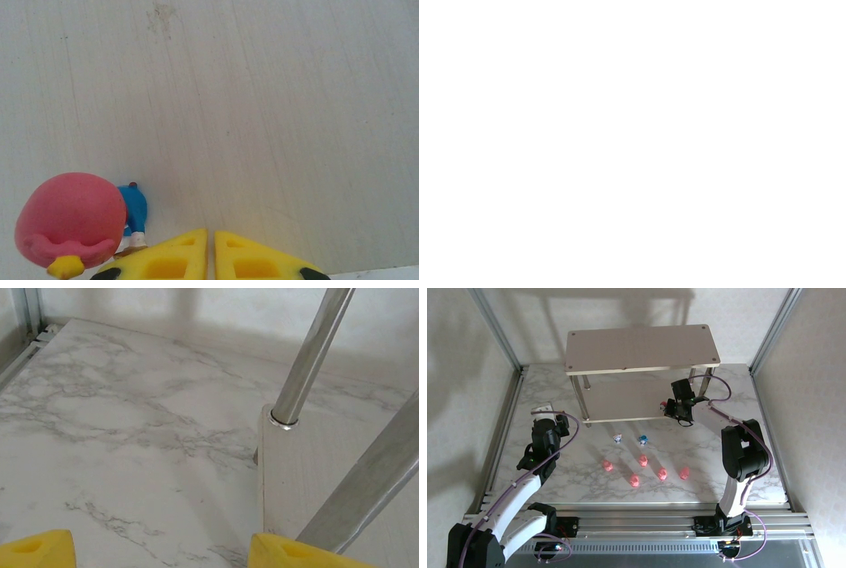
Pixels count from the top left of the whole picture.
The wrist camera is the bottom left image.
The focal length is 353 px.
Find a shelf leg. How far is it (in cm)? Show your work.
Pixel: (318, 325)
Endpoints: (315, 317), (337, 327)
Apparent size = sqrt((337 - 315)^2 + (327 - 317)^2) = 24 px
Real size: about 1.8 cm
Distance from the camera = focal length * real size / apparent size = 353 * 1.8 / 24 = 26.5 cm
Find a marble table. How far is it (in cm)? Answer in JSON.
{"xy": [125, 424], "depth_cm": 41.7}
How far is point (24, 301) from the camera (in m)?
0.548
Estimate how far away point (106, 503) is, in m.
0.340
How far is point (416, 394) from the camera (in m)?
0.137
